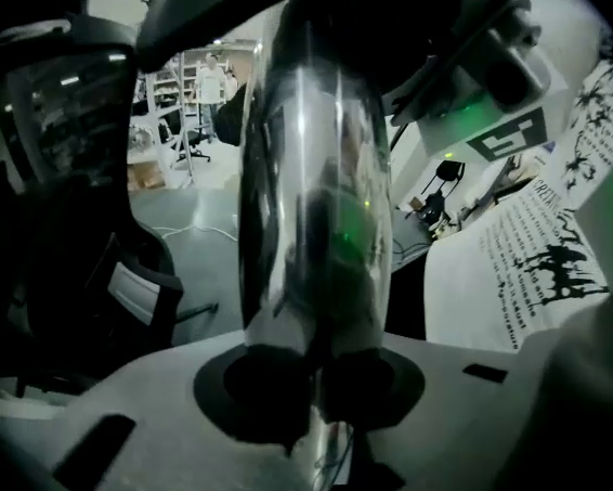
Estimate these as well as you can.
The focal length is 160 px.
Q1. Which is further off, pixel 181,198 or pixel 187,283?
A1. Pixel 181,198

Q2. If I'm looking through this camera, how far away is pixel 165,219 (centimeters)?
A2. 107.4 centimetres

Q3. how far pixel 232,281 from pixel 225,210
I need it in centimeters.
A3. 65.9 centimetres

Q4. Please give distance of pixel 201,281 from pixel 165,219. I need it in centimeters.
A4. 69.1 centimetres

